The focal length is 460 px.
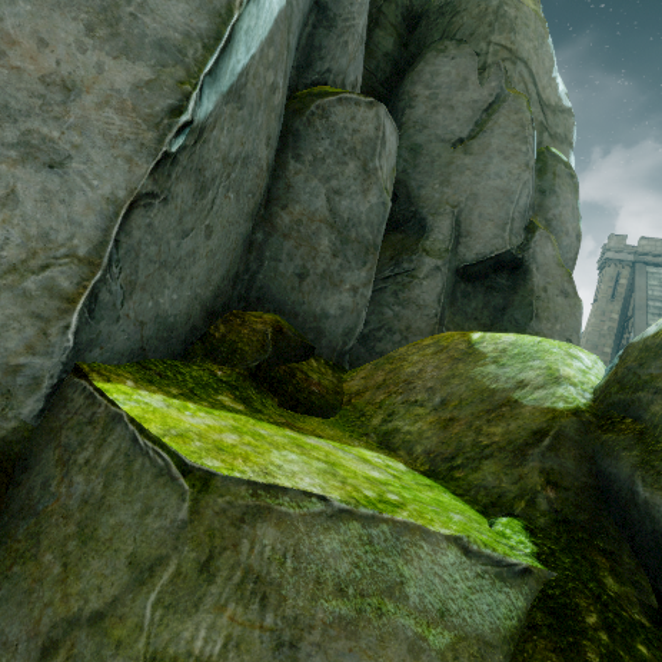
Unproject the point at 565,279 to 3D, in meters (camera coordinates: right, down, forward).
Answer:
(3.95, -0.85, 7.75)

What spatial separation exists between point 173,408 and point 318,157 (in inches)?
155

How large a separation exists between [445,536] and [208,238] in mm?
3127

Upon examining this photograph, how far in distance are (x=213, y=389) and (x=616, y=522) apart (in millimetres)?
3084

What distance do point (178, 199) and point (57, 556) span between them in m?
2.51

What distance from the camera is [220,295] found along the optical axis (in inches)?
187

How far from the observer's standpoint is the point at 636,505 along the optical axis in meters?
2.84

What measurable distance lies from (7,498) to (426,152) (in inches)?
310

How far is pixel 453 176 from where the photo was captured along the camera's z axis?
7941 mm

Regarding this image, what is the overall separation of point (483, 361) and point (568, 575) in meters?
2.49

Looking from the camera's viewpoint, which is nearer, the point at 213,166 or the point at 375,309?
the point at 213,166

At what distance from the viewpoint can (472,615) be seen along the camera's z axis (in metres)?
2.10

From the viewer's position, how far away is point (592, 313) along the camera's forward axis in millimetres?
39342

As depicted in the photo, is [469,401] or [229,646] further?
[469,401]

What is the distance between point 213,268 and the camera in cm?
441

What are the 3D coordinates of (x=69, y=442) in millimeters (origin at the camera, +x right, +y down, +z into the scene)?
(-1450, 623, 2510)

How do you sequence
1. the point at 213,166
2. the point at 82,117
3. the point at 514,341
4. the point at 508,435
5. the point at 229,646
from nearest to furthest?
the point at 229,646 → the point at 82,117 → the point at 508,435 → the point at 213,166 → the point at 514,341

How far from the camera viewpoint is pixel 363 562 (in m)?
2.06

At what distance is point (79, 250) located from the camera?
9.56 feet

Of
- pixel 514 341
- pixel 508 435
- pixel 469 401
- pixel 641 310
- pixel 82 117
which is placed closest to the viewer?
pixel 82 117

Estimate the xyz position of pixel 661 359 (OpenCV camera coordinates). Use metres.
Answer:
(2.49, 0.22, 3.43)

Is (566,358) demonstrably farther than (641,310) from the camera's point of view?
No

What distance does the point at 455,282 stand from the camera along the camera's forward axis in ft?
25.7
